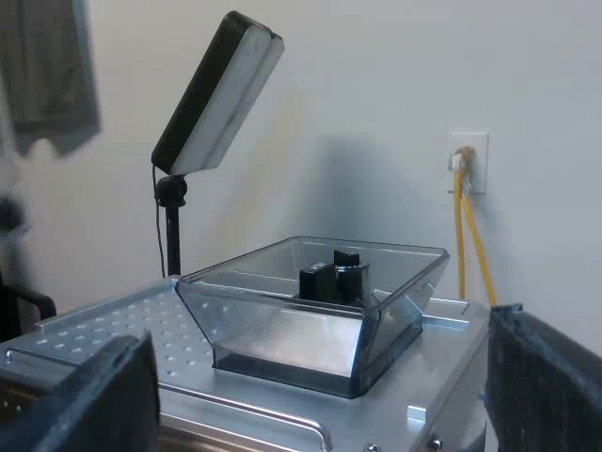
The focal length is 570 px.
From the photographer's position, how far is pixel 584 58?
103.7 centimetres

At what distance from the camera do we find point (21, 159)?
1.898 metres

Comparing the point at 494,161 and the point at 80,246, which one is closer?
the point at 494,161

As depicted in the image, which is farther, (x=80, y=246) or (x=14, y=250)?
(x=14, y=250)

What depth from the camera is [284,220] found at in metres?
1.398

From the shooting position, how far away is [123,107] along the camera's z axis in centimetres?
162.8

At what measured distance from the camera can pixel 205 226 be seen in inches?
60.00

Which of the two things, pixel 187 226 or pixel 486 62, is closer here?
pixel 486 62

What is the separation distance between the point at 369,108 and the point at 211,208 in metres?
0.510

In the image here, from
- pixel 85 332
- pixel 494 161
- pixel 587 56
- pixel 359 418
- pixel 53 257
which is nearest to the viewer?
pixel 359 418

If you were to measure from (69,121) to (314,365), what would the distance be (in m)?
1.651

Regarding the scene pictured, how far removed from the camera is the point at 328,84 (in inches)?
50.54

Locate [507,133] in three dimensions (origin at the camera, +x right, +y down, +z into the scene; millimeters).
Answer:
(382, -200, 1118)

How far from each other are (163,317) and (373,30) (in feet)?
3.062

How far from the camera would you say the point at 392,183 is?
1244mm

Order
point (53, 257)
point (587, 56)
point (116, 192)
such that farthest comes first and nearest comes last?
point (53, 257), point (116, 192), point (587, 56)

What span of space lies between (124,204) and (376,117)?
0.838m

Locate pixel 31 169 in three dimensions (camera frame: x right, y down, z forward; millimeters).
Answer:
(-900, -219, 1878)

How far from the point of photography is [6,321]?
2025 millimetres

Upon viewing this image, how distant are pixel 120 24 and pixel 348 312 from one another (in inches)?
59.51

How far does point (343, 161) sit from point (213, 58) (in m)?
0.437

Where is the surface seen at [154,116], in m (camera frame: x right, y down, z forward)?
(-0.422, -0.328, 1.575)

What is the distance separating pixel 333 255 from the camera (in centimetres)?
44.8
